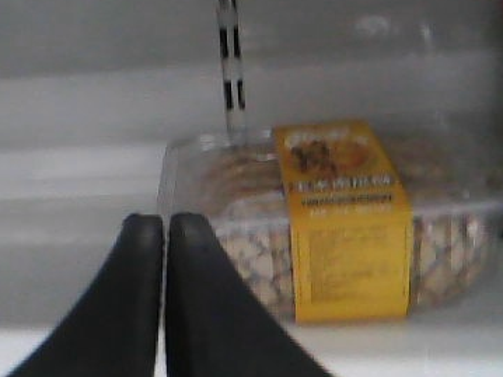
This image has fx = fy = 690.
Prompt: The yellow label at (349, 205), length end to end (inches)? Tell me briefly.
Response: Around 5.7 inches long.

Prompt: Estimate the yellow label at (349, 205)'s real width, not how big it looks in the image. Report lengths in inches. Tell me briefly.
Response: About 2.8 inches across.

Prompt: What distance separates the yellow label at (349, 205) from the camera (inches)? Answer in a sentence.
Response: Its depth is about 16.6 inches.

